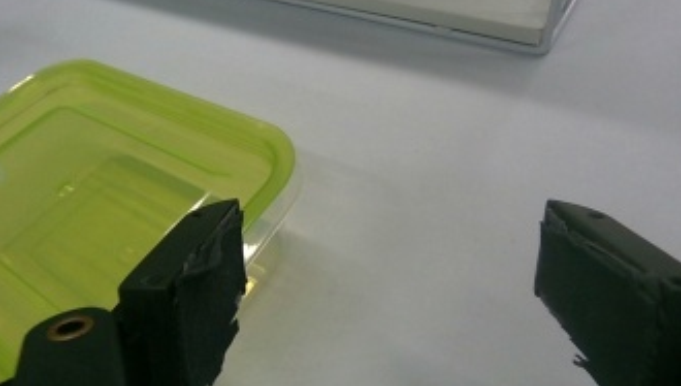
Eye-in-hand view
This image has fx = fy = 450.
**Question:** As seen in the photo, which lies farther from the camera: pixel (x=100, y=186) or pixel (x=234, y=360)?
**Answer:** pixel (x=100, y=186)

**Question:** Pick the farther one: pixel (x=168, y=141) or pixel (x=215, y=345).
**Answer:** pixel (x=168, y=141)

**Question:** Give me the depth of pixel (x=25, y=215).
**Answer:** 0.221 m

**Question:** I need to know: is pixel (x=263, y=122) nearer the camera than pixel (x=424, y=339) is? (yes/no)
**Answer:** no

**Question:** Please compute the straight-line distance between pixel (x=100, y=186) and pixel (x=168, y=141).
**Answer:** 0.040 m

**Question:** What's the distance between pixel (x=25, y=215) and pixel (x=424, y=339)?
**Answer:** 0.199 m

